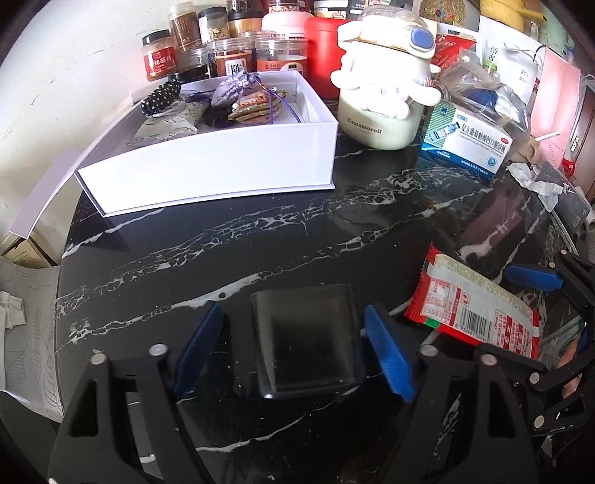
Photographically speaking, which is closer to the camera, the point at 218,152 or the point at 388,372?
the point at 388,372

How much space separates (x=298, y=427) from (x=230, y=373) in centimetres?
4.5

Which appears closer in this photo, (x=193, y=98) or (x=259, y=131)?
(x=259, y=131)

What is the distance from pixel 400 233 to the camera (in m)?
0.161

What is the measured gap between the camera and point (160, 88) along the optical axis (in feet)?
0.652

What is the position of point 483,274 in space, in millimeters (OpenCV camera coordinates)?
(153, 28, 136)

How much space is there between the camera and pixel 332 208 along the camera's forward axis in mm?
175

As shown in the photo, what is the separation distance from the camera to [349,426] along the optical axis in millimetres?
84

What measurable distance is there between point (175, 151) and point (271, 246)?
9.7cm

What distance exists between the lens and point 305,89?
0.758 feet

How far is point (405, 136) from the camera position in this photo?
0.208 metres

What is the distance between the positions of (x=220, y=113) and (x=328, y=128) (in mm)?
187

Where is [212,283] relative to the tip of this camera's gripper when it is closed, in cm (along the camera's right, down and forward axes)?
(-5.1, -0.7, 0.3)

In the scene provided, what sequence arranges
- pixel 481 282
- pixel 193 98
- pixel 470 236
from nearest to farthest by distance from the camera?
pixel 481 282 → pixel 470 236 → pixel 193 98

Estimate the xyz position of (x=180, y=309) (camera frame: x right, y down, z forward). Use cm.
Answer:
(-6.9, 4.3, 12.2)

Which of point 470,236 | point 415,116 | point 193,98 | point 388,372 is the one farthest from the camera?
point 193,98

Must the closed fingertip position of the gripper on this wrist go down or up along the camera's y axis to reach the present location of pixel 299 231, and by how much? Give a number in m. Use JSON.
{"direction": "up", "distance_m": 0.041}

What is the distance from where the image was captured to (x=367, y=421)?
85 millimetres

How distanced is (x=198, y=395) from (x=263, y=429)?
0.127ft

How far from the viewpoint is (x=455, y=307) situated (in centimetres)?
11.2

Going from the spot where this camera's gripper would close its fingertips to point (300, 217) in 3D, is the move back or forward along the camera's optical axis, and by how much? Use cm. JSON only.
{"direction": "forward", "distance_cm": 3.8}

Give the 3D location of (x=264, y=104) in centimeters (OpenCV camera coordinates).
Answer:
(-3.3, -15.1, 22.3)

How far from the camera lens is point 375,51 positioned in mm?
146

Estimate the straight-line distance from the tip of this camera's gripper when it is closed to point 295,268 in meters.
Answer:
0.020

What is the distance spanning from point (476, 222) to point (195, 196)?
0.854ft

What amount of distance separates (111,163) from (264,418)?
0.203 m

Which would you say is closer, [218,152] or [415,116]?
[218,152]
